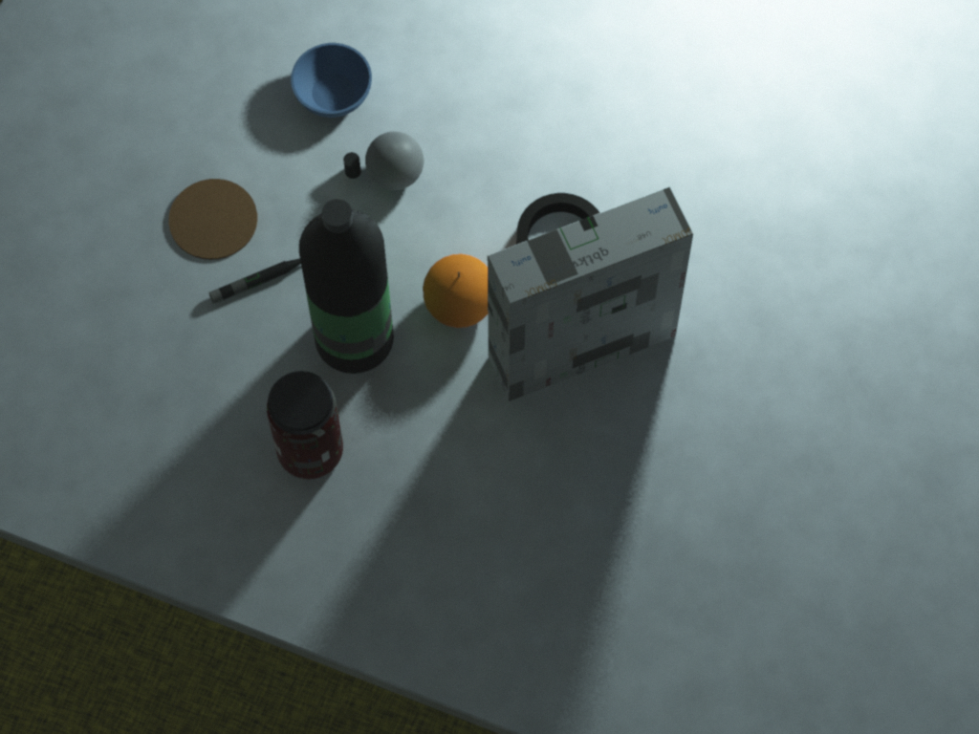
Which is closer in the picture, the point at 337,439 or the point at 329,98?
the point at 337,439

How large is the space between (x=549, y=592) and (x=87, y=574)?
40.47 inches

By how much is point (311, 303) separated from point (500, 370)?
8.99 inches

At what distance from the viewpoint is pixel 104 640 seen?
10.860 ft

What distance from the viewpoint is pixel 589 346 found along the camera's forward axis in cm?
256.9

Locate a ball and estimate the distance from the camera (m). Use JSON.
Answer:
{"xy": [394, 161], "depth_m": 2.664}

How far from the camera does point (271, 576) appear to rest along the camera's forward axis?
2.543 metres

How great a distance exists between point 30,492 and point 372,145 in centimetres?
54.1

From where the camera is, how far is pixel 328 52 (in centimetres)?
276.2

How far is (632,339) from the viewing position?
8.540 feet

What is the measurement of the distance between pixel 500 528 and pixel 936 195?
63.8 centimetres

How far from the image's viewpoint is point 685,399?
103.16 inches

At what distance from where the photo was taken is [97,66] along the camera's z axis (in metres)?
2.784

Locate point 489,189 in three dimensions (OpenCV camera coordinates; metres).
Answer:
(-0.001, -0.202, 2.721)

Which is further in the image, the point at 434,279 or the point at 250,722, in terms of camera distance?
the point at 250,722

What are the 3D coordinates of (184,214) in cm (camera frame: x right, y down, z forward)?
(-34.6, -17.3, 270.5)

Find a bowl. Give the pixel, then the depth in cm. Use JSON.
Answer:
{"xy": [331, 79], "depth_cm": 277.2}

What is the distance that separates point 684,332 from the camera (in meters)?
2.651

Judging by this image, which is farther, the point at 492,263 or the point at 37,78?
the point at 37,78
